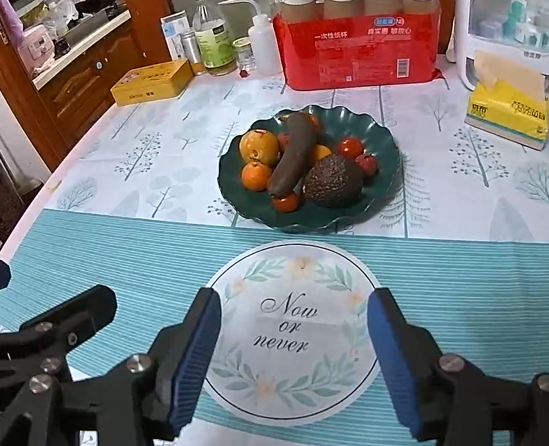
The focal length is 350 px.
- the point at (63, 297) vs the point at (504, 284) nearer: The point at (504, 284).
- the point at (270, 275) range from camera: 378 millimetres.
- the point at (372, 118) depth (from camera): 524 millimetres.
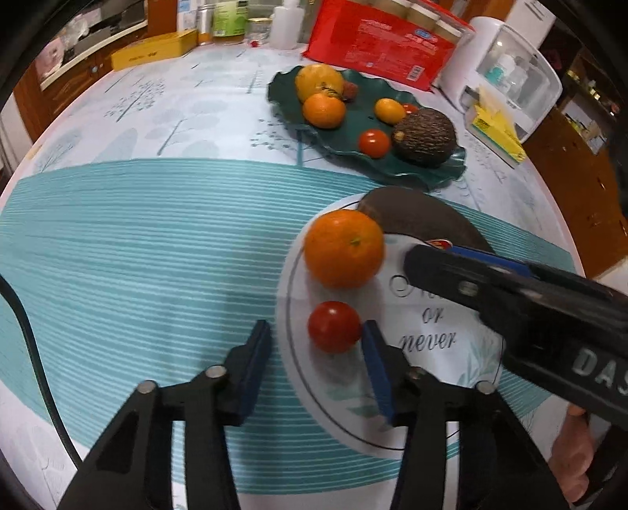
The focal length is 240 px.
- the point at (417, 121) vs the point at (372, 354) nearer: The point at (372, 354).
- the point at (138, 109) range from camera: 190 millimetres.
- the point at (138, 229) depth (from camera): 134 millimetres.
